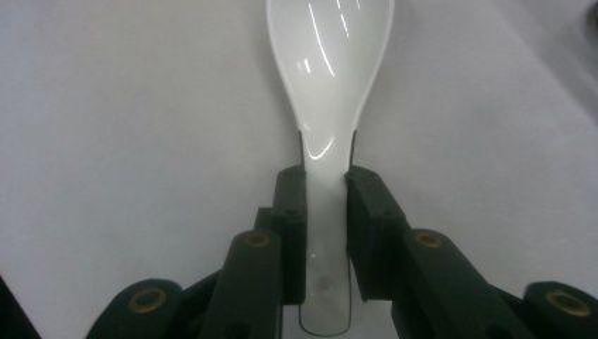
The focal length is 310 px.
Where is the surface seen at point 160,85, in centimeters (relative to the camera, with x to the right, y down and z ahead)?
(-5.5, -3.3, 12.1)

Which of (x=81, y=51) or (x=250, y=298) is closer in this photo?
(x=250, y=298)

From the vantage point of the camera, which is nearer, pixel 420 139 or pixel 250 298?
pixel 250 298

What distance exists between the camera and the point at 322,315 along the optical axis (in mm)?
92

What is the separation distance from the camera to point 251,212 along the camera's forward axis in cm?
11.8

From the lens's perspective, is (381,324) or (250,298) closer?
(250,298)

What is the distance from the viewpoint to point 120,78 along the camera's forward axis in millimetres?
121

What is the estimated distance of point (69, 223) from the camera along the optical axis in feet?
0.38

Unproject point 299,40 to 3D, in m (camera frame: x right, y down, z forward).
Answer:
(0.000, -0.039, 0.091)

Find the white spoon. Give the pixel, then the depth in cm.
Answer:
(329,91), 9.0 cm

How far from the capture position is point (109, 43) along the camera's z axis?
12.2cm

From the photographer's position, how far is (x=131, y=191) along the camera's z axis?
0.387 feet

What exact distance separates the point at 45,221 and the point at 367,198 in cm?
12.2

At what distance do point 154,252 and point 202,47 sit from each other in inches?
3.24

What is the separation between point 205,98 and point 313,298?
84 millimetres

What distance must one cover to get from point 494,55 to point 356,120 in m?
0.08

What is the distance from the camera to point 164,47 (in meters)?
0.12

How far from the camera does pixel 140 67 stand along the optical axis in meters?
0.12
